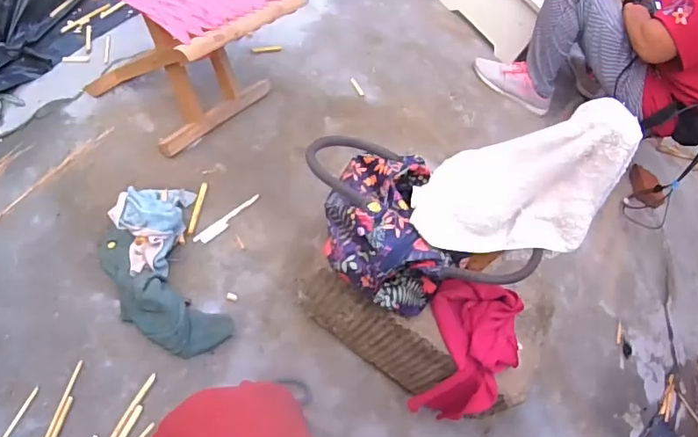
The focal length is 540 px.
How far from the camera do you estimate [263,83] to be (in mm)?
1123

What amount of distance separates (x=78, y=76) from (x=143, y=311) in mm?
566

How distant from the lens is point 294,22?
1342 millimetres

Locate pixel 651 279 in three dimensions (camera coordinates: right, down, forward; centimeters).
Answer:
(89.9, 13.2, 142.1)

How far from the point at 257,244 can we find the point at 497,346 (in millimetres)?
439

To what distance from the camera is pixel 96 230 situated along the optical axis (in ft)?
2.70

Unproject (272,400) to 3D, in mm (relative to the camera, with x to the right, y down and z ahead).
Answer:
(-56, 134, 379)

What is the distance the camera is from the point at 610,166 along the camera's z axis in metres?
0.55

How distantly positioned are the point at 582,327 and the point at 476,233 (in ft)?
2.23

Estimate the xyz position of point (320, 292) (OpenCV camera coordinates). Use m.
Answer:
(-0.040, 0.106, 0.775)

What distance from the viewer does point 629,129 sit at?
0.53m

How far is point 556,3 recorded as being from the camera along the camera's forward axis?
1.25m

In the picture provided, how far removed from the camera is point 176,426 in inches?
13.43

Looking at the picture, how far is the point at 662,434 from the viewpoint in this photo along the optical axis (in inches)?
43.86

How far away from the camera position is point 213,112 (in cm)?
102.6

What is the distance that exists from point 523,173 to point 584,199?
0.260ft
